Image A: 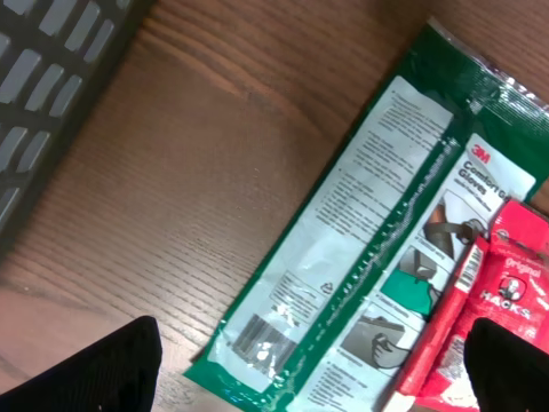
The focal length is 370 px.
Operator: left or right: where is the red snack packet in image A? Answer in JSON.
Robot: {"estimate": "right"}
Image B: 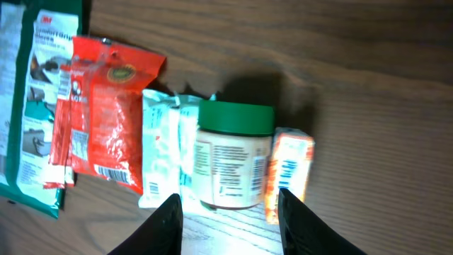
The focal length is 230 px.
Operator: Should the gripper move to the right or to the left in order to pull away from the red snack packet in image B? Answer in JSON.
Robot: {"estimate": "right"}
